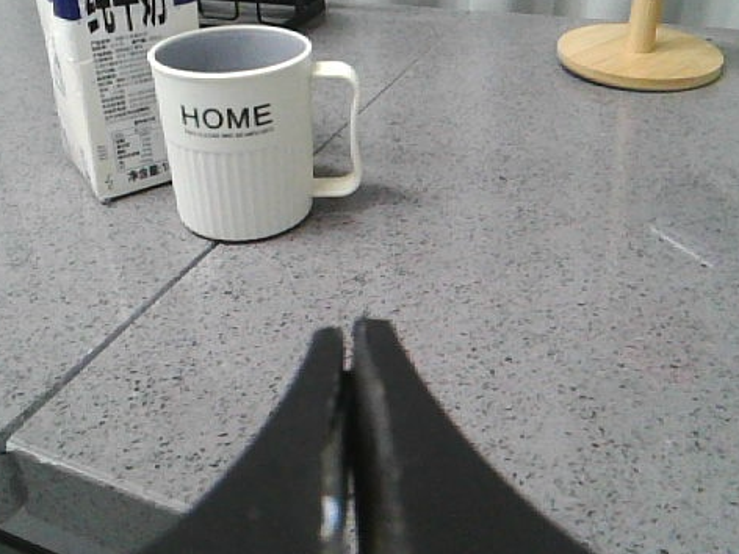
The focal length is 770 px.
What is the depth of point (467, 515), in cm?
6.7
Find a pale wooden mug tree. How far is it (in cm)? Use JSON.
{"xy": [645, 57], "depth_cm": 60.9}
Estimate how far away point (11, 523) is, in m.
0.301
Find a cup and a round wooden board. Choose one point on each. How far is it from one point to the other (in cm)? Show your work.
Cup: pixel (232, 85), depth ≈ 36.2 cm
Round wooden board: pixel (684, 61), depth ≈ 59.8 cm
Difference in the image plane ≈ 31.6 cm
Depth difference = 59.8 - 36.2 = 23.6 cm
Distance = sqrt(difference in the image plane^2 + depth difference^2) = sqrt(31.6^2 + 23.6^2) = 39.4 cm
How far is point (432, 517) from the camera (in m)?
0.067
